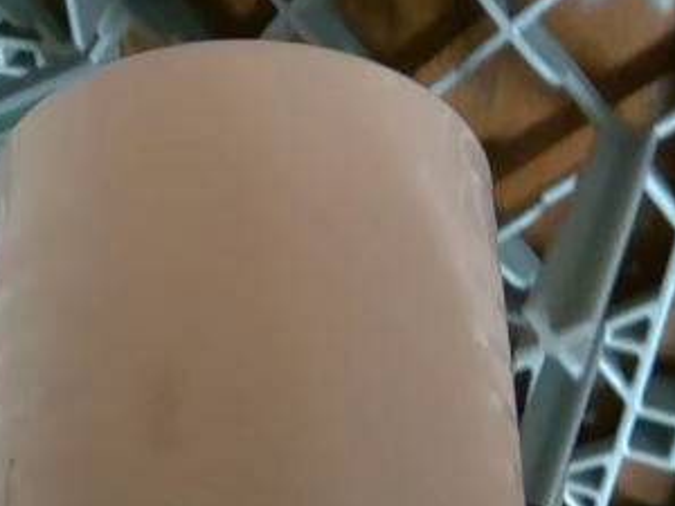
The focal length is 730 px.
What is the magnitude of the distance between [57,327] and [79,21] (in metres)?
0.16

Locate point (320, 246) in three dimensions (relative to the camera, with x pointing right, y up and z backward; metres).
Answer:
(-0.002, 0.001, -0.077)

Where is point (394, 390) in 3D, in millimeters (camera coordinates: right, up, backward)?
(6, -14, -76)

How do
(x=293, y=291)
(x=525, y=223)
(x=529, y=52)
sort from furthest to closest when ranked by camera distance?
(x=525, y=223)
(x=529, y=52)
(x=293, y=291)

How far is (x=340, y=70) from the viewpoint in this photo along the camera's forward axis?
3.32 inches

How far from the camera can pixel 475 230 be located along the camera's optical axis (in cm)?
9.4

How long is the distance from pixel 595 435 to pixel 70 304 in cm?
17.8

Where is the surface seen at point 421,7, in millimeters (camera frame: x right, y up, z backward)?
(21, 61, -190)

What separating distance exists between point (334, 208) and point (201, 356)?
2.1cm

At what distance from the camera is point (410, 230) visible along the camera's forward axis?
8.4cm

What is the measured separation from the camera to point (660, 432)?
205 mm

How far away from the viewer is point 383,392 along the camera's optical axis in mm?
75

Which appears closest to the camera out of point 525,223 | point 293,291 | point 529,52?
point 293,291

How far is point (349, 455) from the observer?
2.81 inches

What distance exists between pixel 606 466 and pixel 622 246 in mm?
111

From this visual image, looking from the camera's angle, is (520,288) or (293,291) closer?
(293,291)

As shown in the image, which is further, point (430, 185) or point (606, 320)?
point (606, 320)

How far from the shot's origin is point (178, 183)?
76mm

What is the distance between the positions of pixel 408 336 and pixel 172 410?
2.6 cm

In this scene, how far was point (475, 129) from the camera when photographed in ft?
0.65

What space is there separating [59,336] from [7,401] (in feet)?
0.04

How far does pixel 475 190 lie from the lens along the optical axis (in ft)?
0.32
